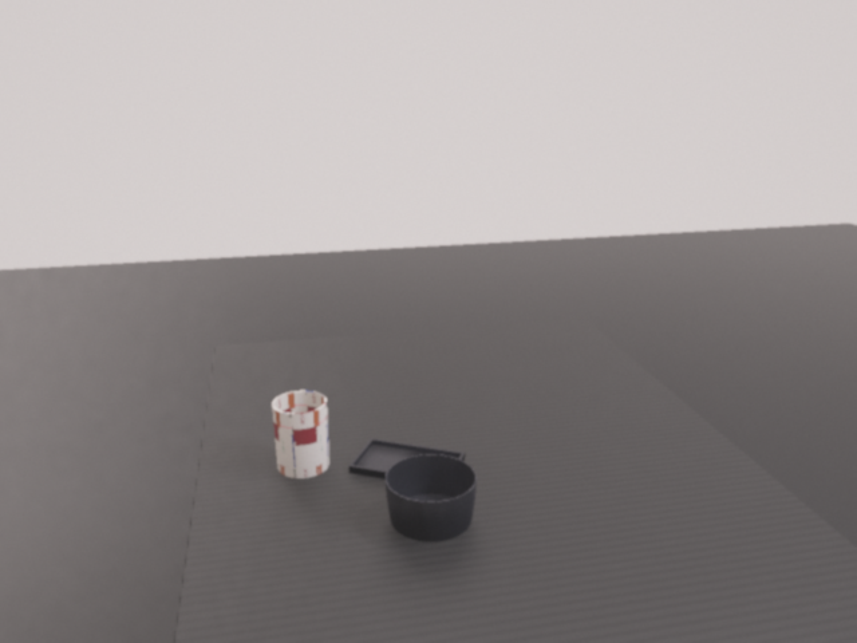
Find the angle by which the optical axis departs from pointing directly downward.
~70 degrees
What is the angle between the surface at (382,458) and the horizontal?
~0 degrees
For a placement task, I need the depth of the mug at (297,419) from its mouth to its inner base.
~9.7 centimetres
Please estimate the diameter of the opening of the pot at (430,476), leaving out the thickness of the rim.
~11.6 centimetres
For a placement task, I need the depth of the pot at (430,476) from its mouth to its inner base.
~5.9 centimetres
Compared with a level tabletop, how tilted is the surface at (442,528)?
~83 degrees
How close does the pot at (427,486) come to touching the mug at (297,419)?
~13.8 centimetres
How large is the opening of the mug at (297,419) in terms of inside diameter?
~7.3 centimetres
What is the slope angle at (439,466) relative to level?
~87 degrees
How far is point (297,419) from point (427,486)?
~20.5 centimetres
